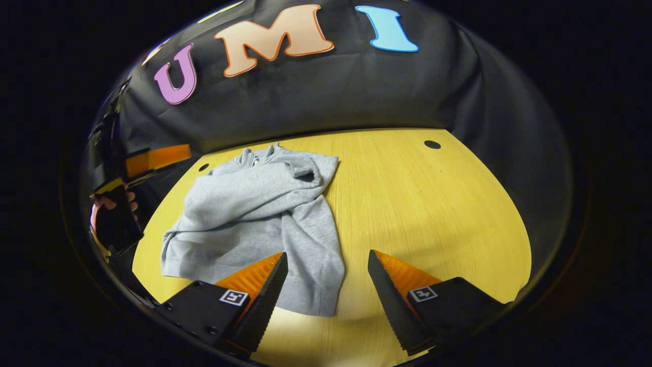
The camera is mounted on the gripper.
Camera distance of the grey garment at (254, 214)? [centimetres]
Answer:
26.4cm
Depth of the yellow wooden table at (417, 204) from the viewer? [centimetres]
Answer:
25.1cm
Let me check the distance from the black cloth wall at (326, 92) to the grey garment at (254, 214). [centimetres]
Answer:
42.8cm
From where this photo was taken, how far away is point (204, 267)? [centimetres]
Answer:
19.7cm
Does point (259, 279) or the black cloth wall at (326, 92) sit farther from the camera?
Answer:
the black cloth wall at (326, 92)
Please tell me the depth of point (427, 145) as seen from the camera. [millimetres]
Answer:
382mm
